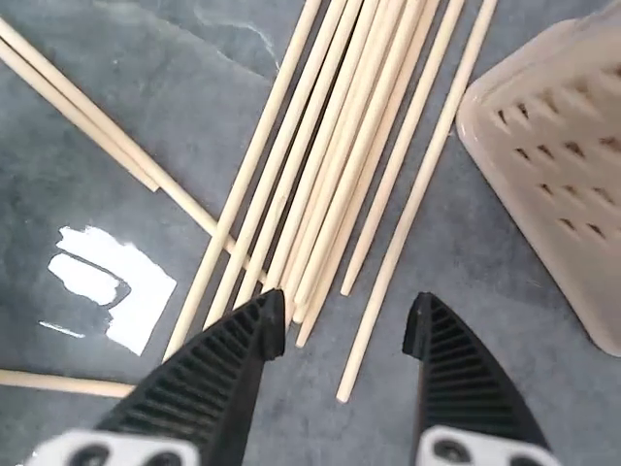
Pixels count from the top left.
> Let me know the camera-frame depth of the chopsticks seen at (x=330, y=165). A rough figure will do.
19 cm.
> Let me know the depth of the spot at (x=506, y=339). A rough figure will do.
21 cm.
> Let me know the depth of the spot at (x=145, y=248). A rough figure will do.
19 cm.
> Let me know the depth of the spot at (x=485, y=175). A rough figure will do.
19 cm.
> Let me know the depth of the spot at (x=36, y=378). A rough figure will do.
19 cm.
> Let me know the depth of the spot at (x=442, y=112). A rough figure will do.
19 cm.
